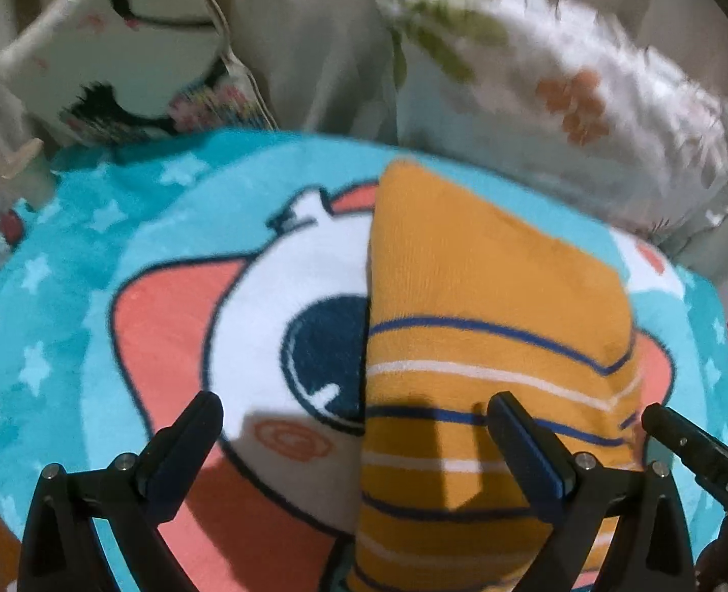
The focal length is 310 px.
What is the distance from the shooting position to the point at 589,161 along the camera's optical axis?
0.227 meters

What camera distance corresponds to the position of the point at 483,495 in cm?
9.8

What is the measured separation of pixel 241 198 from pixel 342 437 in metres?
0.211

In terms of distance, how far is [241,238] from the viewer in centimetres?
23.1

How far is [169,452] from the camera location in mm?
67

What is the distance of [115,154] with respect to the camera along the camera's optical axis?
0.904ft

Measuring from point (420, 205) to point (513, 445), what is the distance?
0.146 m

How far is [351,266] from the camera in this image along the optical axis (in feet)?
0.733

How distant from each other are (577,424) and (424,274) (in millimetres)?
114

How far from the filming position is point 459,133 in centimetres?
26.8

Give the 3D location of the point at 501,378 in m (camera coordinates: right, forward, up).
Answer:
(0.061, 0.125, -0.036)

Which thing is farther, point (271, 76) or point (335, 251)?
point (271, 76)

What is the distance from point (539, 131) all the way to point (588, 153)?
0.187ft

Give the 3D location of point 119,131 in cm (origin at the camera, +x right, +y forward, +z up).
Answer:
(-28.9, 24.7, 19.9)

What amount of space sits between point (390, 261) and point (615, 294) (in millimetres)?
159

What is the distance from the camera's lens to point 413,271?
0.157 meters

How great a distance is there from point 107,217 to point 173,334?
0.570 ft

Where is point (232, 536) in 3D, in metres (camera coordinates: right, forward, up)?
(-0.077, 0.132, -0.143)

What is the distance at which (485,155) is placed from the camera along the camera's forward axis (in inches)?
10.98

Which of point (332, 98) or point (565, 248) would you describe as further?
point (332, 98)

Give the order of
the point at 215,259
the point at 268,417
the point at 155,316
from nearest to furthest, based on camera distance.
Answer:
the point at 268,417, the point at 155,316, the point at 215,259

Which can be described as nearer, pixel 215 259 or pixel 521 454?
pixel 521 454

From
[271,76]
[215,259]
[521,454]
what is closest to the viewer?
[521,454]
